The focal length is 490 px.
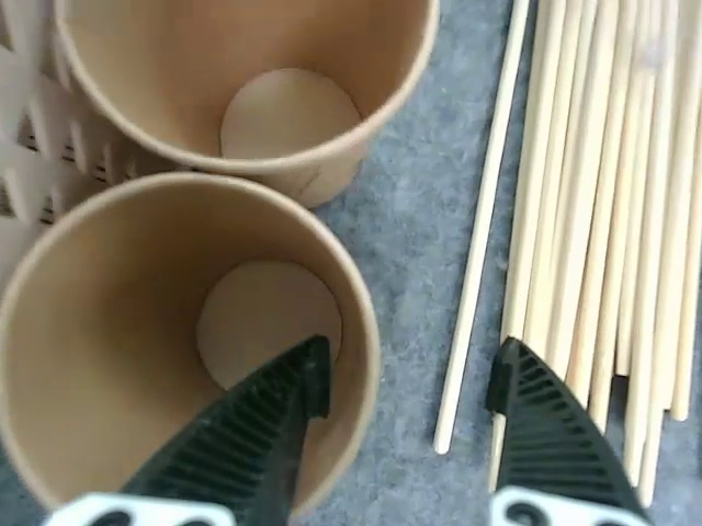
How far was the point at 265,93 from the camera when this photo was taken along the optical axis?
185mm

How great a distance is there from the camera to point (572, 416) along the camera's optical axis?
0.10 m

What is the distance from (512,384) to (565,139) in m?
0.11

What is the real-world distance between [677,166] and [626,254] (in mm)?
41

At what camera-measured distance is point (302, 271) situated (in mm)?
176

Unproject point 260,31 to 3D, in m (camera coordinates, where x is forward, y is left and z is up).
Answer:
(0.164, 0.034, 0.077)

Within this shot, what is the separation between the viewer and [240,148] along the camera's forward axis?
0.18m

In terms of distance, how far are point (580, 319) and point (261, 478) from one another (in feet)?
0.41

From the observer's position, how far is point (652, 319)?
165 millimetres

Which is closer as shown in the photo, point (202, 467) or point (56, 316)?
point (202, 467)

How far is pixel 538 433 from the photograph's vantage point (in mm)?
95

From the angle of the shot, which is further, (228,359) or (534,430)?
(228,359)

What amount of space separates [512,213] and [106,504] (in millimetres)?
149

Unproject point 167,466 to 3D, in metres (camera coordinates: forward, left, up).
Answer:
(0.083, 0.033, -0.034)

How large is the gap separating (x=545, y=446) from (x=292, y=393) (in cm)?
5.1

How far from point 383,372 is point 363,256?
41mm

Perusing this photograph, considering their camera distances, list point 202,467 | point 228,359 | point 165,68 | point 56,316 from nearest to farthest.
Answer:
1. point 202,467
2. point 56,316
3. point 165,68
4. point 228,359

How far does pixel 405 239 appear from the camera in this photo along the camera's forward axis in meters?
0.18

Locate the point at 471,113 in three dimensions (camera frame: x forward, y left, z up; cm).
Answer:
(18.4, -4.0, 5.6)

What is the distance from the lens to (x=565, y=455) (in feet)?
0.29

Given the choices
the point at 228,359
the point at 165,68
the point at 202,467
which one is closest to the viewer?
the point at 202,467

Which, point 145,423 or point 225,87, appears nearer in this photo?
point 145,423

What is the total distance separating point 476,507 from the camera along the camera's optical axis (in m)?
0.17
